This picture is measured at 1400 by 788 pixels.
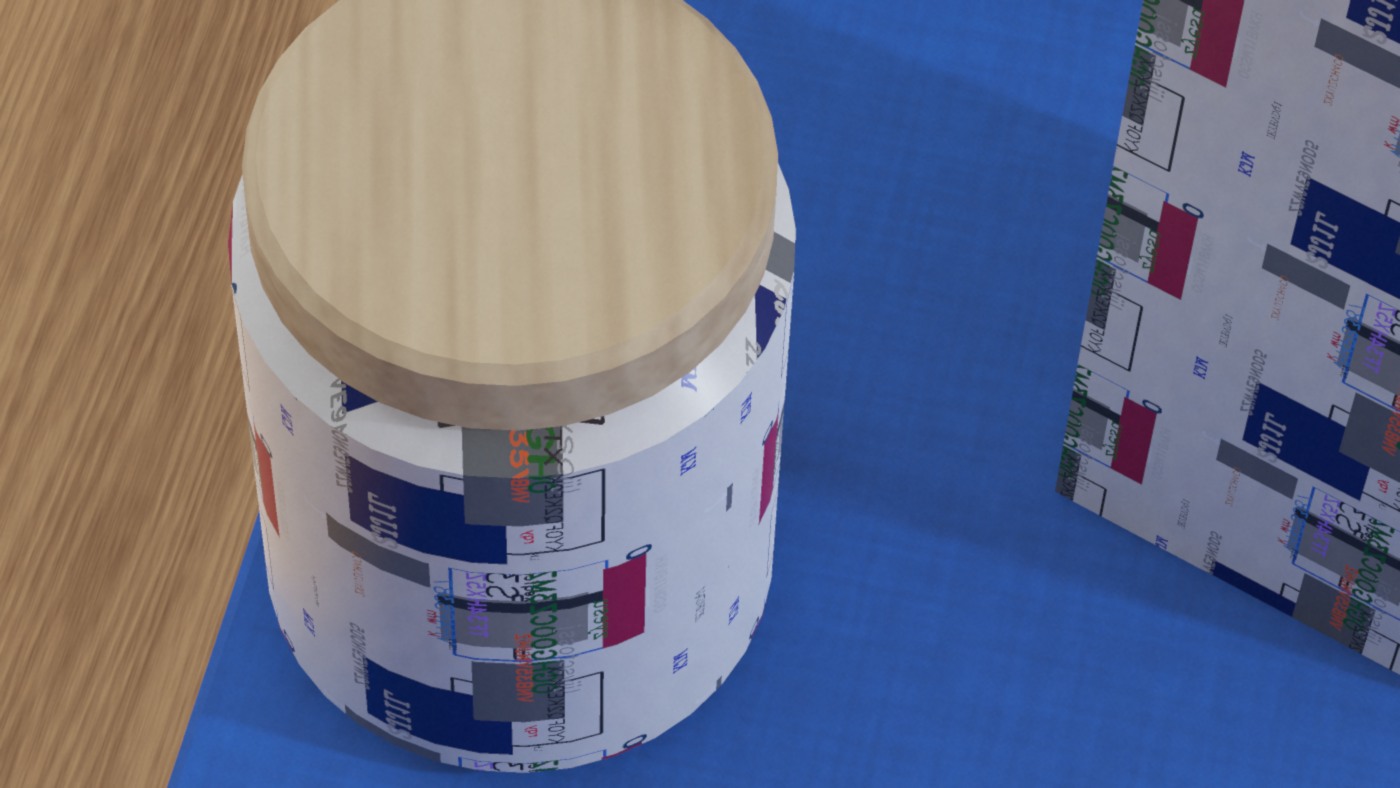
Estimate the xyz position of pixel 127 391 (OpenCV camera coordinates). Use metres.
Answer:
(-0.207, -0.001, 1.545)

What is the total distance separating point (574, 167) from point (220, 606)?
3.091 ft

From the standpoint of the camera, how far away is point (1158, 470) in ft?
2.153

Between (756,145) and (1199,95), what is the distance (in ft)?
0.199

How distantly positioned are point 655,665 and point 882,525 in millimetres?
62

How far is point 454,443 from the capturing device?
0.571m

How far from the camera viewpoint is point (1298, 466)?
2.080 ft

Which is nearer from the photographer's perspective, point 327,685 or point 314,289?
point 314,289

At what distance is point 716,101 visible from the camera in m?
0.581

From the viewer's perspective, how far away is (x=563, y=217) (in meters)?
0.570

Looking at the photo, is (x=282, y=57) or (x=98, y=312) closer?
(x=282, y=57)

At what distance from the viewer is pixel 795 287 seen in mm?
699

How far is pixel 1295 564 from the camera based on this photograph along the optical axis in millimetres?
654

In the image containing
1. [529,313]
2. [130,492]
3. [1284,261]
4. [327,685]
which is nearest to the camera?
[529,313]

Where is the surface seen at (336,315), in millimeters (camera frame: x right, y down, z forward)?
(-48, -10, 561)

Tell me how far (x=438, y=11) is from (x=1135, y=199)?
0.102 m

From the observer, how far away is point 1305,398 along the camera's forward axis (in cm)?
62.0

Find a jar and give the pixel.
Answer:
(514, 367)
